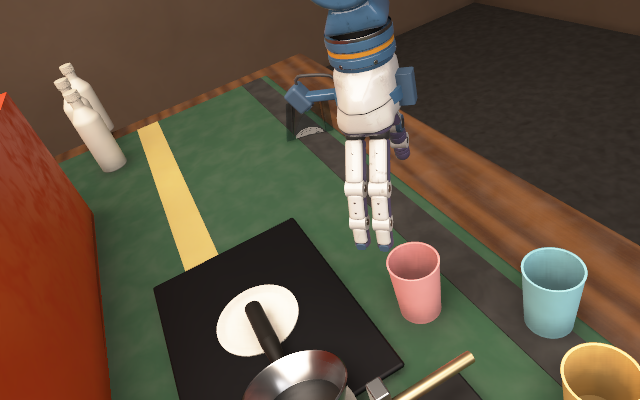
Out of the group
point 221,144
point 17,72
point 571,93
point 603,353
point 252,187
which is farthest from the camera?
point 17,72

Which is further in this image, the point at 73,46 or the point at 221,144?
the point at 73,46

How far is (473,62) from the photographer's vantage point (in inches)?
107.70

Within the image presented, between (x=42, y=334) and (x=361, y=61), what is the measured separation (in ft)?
1.383

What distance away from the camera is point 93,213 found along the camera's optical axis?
922 millimetres

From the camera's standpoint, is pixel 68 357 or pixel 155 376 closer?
pixel 68 357

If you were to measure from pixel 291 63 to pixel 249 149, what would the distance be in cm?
47.8

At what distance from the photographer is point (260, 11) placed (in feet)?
9.391

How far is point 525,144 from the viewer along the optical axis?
2006mm

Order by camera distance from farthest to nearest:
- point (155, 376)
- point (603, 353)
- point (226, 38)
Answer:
point (226, 38) > point (155, 376) > point (603, 353)

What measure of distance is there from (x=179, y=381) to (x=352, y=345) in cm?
21.2

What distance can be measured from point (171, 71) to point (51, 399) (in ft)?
8.679

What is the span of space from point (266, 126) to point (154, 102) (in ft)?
6.801

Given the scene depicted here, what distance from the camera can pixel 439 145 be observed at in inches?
33.12

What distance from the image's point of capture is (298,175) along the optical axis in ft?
2.787

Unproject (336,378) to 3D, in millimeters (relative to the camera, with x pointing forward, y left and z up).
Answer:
(479, -17, -186)

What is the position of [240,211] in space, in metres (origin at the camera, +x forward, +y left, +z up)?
(0.806, 0.139, -0.020)

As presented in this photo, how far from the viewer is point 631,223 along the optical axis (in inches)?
60.55

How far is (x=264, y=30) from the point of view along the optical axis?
2.929m

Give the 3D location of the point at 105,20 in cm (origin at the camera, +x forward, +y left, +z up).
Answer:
(252.8, 118.1, 98.8)

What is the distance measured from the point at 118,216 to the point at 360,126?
0.656 metres

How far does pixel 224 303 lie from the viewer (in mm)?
630

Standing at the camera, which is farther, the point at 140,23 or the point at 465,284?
the point at 140,23
